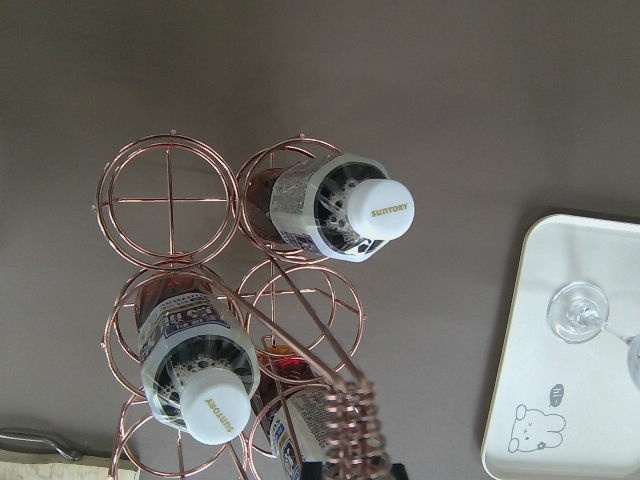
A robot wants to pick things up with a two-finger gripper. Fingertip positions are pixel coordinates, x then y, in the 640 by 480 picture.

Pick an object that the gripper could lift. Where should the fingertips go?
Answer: [[328, 147], [390, 280]]

